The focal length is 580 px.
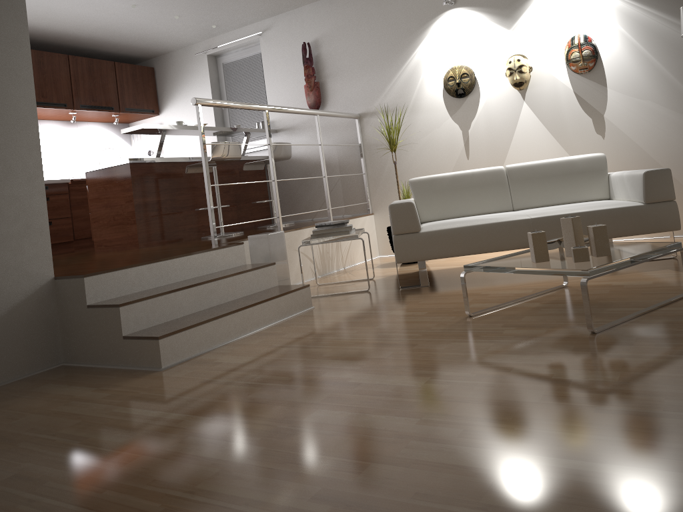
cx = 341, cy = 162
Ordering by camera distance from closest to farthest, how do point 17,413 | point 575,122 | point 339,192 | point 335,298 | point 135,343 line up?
1. point 17,413
2. point 135,343
3. point 335,298
4. point 575,122
5. point 339,192

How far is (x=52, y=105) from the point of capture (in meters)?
6.41

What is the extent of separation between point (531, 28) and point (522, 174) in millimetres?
1546

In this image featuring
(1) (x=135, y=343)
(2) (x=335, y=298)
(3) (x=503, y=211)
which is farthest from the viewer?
(3) (x=503, y=211)

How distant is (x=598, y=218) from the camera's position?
3647 millimetres

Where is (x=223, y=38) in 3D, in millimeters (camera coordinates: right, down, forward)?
(-1432, -1504, 7064)

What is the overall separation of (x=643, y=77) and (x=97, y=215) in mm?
4855

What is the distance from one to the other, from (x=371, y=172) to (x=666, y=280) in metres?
3.29

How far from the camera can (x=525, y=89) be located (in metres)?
5.20

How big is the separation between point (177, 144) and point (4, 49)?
14.9ft

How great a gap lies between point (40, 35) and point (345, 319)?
4991 millimetres

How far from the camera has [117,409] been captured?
216 cm

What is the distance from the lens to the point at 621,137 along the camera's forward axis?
189 inches

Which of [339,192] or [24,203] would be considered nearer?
[24,203]

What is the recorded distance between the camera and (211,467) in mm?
1558

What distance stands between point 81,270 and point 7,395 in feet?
2.73

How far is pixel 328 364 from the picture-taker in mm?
2379

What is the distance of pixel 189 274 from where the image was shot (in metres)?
3.50

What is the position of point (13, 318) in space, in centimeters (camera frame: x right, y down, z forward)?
(-160, 76, 285)

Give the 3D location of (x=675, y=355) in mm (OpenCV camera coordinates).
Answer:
(1109, 642, 1941)

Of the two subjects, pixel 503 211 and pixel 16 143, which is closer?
pixel 16 143

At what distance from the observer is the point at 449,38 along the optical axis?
219 inches
